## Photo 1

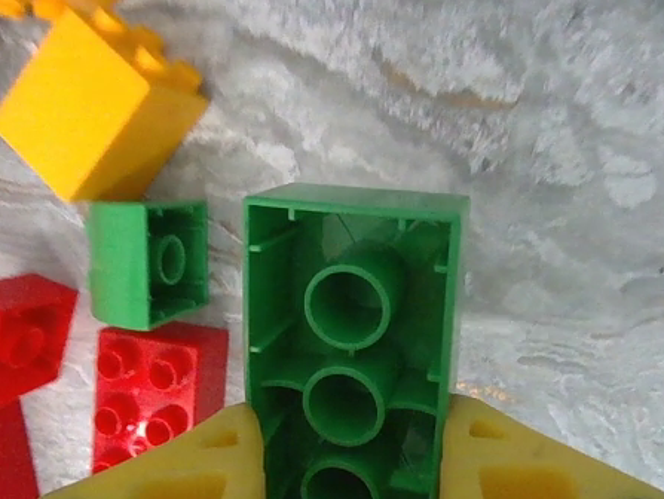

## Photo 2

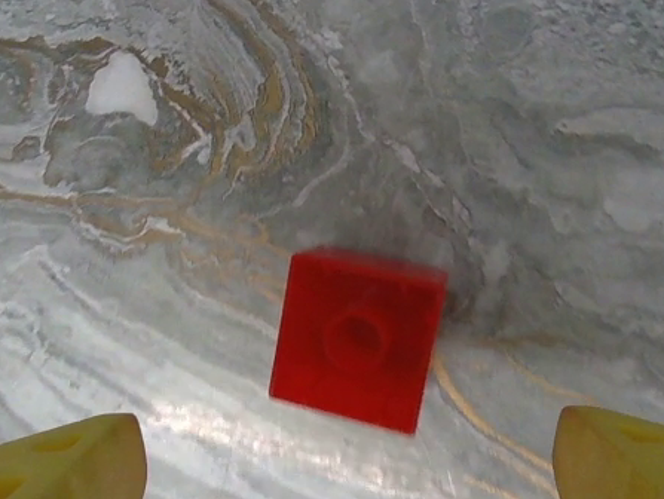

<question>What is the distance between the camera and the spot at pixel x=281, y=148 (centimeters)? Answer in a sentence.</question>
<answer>From the lens, the spot at pixel x=281, y=148 is about 14.2 cm away.</answer>
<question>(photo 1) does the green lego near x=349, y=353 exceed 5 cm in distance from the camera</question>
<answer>Yes.</answer>
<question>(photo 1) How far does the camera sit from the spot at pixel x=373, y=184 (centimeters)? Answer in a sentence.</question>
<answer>The estimated depth of the spot at pixel x=373, y=184 from the camera is 15.8 cm.</answer>
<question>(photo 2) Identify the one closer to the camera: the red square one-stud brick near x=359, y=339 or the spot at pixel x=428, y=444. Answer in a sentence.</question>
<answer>The red square one-stud brick near x=359, y=339 and the spot at pixel x=428, y=444 differ in depth, and the closer of them is the red square one-stud brick near x=359, y=339.</answer>
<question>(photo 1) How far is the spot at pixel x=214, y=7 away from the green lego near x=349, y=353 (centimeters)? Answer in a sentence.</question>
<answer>The real-world distance between the spot at pixel x=214, y=7 and the green lego near x=349, y=353 is approximately 11.9 cm.</answer>
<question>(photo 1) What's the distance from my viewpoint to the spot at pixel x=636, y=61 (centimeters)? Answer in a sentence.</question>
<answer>The estimated depth of the spot at pixel x=636, y=61 from the camera is 13.7 cm.</answer>
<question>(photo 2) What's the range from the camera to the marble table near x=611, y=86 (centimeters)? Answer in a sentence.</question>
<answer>Relative to the camera, the marble table near x=611, y=86 sits at a depth of 12.2 cm.</answer>
